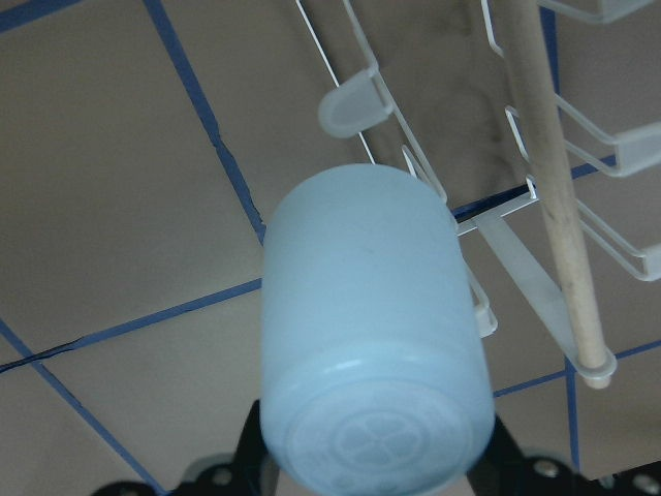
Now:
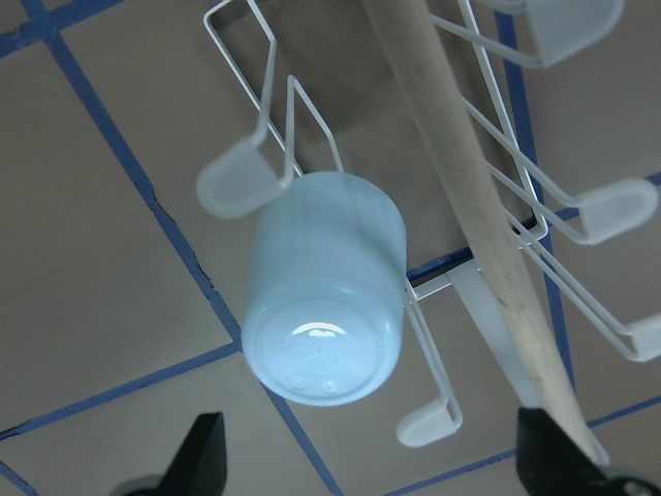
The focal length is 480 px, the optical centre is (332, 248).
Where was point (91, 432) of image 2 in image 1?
[138, 351]
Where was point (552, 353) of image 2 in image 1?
[584, 263]
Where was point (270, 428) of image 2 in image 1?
hidden
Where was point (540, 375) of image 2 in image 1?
[572, 281]
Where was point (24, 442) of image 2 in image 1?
[75, 358]
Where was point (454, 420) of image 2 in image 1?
[492, 324]
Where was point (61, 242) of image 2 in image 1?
[129, 171]
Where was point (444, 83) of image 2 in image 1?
[534, 30]
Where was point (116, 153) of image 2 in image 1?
[187, 90]
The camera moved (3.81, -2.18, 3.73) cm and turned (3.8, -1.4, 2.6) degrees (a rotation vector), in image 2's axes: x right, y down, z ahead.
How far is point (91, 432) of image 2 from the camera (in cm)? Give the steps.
Match in image 1: (138, 351)
Lens distortion: small
Without the rotation = (138, 351) rotated by (-3.8, 1.4, -2.6) degrees = (154, 392)
Shift in x = 154 - 91 = 63 px
Pixels from centre = 154 - 332 = -178 px
Depth = (focal length * move right - pixels from centre * move ahead) / shift = (480 * 3.81 - (-178) * 3.73) / 63 = (1828.8 - (-663.94)) / 63 = 2492.74 / 63 = 39.6 cm
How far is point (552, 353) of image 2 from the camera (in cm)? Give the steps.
Match in image 1: (584, 263)
Lens distortion: small
Without the rotation = (584, 263) rotated by (-3.8, 1.4, -2.6) degrees = (601, 283)
Shift in y = 283 - 353 = -70 px
Pixels from centre = 283 - 248 = 35 px
Depth = (focal length * move down - pixels from centre * move ahead) / shift = (480 * (-2.18) - 35 * 3.73) / (-70) = (-1046.4 - 130.55) / (-70) = -1176.95 / (-70) = 16.8 cm
